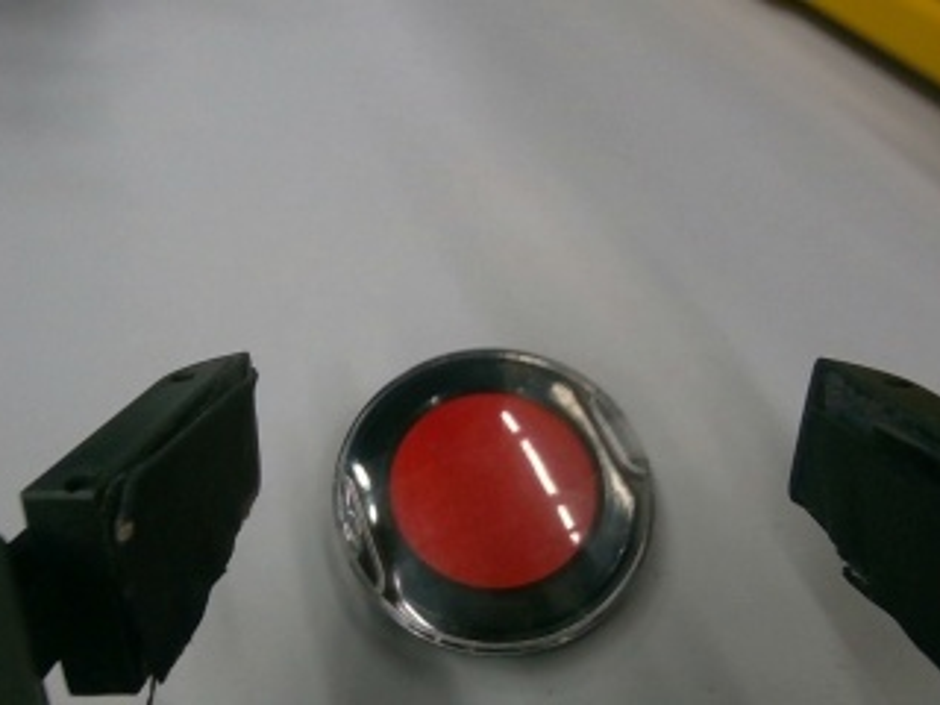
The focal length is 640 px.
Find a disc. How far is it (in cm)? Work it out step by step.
Position in the image: (494, 494)
Edge pixels: (336, 500), (650, 500)
Apparent size = 650 - 336 = 314 px
Real size ≈ 6.0 cm
Depth = focal length · real size / apparent size = 640 · 6.0 / 314 = 12.2 cm
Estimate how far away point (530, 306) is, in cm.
15.9
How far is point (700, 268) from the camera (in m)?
0.166
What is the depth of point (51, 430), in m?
0.139
